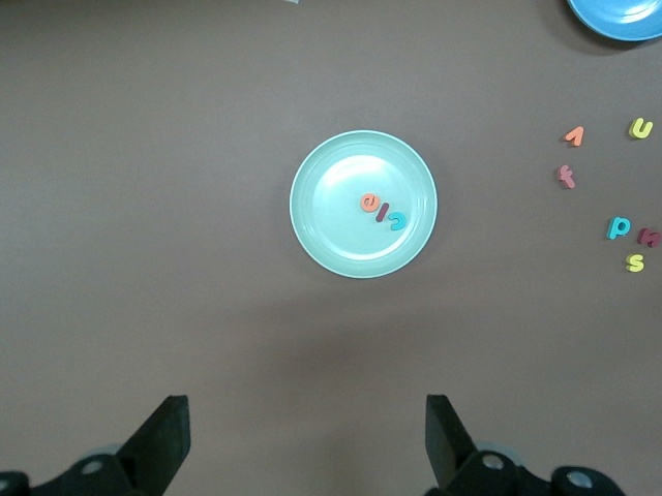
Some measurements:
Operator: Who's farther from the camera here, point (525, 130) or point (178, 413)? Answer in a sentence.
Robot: Point (525, 130) is the more distant one.
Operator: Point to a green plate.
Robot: (341, 233)
